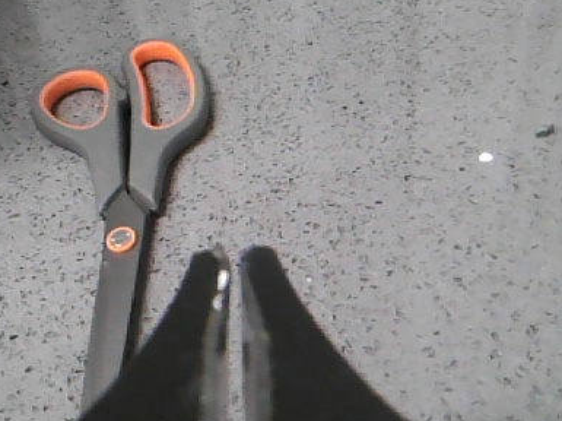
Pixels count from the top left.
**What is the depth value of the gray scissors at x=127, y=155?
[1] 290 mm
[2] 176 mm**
1

